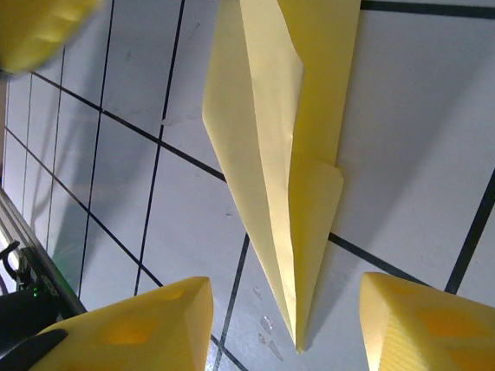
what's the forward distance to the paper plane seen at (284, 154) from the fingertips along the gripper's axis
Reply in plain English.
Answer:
7.6cm or so.
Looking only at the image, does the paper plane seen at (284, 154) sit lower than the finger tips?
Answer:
No.
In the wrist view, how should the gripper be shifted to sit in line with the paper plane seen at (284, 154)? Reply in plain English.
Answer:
Roughly 0.2cm to the right and 0.7cm up.
